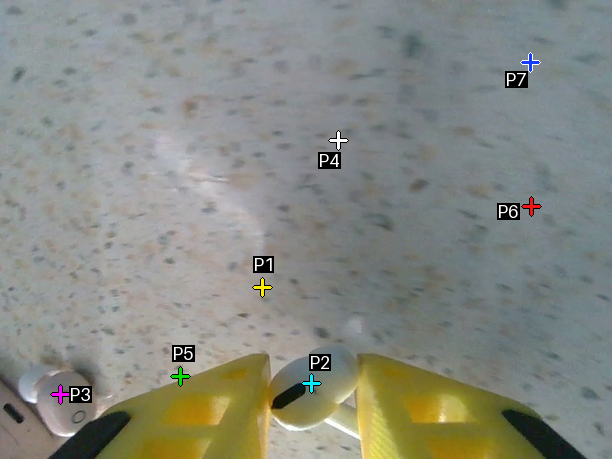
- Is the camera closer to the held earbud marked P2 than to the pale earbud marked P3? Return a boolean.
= True
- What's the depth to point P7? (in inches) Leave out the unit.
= 2.9
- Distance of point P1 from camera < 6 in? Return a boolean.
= True
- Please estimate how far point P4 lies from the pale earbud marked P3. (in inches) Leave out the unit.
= 4.8
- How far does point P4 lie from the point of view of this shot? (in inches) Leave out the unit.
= 3.4
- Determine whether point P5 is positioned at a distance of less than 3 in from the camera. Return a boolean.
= False
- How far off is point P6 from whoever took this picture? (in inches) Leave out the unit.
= 3.2
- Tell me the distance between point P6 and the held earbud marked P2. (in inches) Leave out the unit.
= 2.5
